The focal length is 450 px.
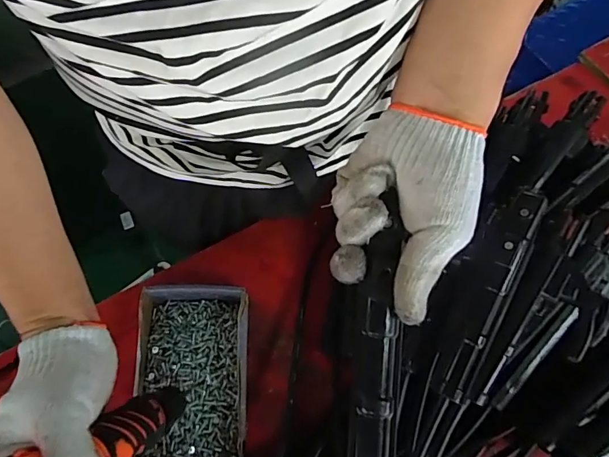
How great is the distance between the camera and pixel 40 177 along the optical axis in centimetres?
33.5

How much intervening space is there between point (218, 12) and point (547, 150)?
46.0 centimetres

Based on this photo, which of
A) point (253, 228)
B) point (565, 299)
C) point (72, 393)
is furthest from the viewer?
point (253, 228)

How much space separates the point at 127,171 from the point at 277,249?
21.5 centimetres

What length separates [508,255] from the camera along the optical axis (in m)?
0.437

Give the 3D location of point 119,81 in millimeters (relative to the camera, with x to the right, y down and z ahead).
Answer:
(-123, -97, 281)

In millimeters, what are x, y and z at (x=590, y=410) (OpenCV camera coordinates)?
(263, 168, 477)

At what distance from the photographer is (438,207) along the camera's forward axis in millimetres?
298

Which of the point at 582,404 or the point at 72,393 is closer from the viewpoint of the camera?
the point at 72,393

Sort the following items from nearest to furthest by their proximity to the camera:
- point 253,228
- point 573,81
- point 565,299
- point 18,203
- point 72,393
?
point 72,393
point 18,203
point 565,299
point 253,228
point 573,81

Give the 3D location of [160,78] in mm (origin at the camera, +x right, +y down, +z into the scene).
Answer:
(-86, -89, 255)

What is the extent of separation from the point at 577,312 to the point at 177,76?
0.438 meters

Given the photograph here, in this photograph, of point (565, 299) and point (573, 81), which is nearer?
point (565, 299)

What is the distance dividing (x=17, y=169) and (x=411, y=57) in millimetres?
303

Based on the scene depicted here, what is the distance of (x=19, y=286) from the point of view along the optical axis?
0.303m

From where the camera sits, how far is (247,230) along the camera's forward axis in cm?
59.9

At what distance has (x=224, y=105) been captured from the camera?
0.288 metres

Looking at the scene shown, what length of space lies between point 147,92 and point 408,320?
0.224m

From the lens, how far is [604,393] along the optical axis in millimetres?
480

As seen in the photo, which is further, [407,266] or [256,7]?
[407,266]

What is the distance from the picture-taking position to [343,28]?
0.263 m

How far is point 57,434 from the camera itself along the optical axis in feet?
0.848

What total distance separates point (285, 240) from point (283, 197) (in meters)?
0.106
